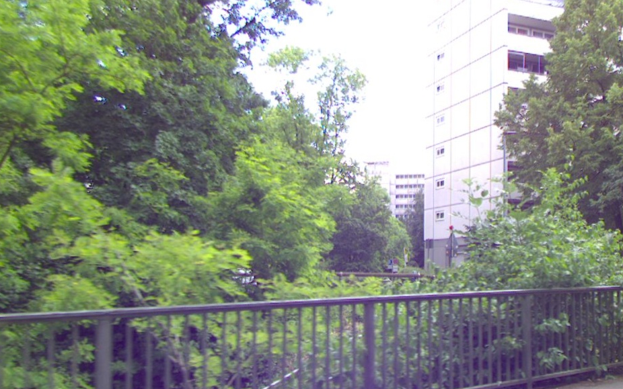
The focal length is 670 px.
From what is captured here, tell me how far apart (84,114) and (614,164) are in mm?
24916

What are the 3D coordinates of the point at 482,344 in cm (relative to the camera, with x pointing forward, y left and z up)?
(650, -171, -144)

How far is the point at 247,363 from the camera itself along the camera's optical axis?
13103mm

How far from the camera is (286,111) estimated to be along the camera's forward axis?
42084 mm

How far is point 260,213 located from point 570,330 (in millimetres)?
7764

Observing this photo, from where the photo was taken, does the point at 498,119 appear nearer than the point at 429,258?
No

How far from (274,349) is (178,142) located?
5.00 meters

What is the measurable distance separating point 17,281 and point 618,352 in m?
8.71

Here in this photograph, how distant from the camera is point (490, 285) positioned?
6802mm

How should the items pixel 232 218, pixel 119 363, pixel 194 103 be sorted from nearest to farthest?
1. pixel 119 363
2. pixel 232 218
3. pixel 194 103

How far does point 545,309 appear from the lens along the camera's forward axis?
656cm

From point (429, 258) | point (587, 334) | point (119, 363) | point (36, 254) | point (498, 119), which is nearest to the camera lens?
point (587, 334)

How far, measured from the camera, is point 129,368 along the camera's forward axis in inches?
490

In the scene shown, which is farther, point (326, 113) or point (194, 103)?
point (326, 113)

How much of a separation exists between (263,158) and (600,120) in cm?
2521

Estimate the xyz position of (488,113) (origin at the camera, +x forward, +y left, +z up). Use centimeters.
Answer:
(4947, -1321, 576)

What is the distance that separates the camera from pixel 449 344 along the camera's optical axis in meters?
6.73

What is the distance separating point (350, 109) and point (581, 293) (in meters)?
38.7

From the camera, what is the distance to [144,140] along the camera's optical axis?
15.1 meters

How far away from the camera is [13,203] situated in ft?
37.9

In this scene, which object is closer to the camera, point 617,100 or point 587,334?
point 587,334

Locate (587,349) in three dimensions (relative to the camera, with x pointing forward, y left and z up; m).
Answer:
(7.00, -3.02, -1.62)

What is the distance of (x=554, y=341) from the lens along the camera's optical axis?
676cm
